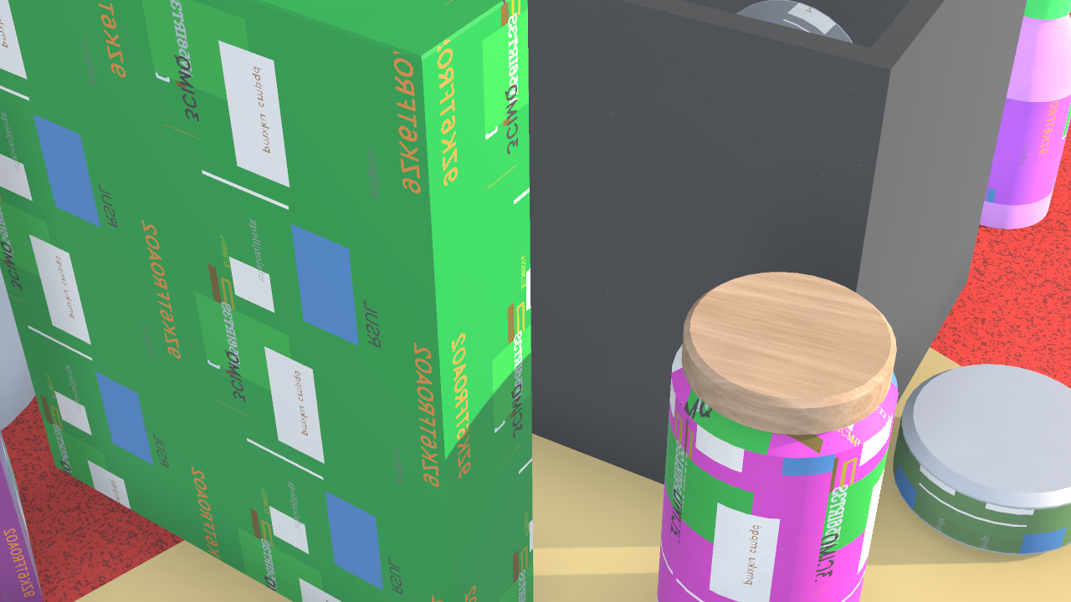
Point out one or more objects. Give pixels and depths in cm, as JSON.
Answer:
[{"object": "jar", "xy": [776, 442], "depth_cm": 47.7}]

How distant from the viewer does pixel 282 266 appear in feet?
1.60

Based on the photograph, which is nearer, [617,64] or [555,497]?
[617,64]

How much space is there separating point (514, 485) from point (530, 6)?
0.17 meters

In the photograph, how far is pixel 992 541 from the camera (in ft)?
2.01

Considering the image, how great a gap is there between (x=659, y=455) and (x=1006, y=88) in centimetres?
23.0

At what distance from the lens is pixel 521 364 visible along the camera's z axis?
1.692 feet

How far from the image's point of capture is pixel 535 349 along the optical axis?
648 millimetres

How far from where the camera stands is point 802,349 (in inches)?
19.11

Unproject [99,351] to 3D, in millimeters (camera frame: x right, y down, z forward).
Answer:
(-166, 19, 587)

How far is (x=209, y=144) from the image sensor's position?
476 mm

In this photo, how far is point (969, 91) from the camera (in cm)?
61.6

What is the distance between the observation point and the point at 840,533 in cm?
50.3

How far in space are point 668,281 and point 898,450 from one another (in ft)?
0.44

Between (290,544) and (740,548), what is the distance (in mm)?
176

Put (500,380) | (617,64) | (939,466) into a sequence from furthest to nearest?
(939,466) > (617,64) > (500,380)

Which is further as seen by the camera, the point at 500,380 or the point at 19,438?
the point at 19,438

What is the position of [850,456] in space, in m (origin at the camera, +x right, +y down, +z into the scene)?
(0.098, 0.049, 0.481)
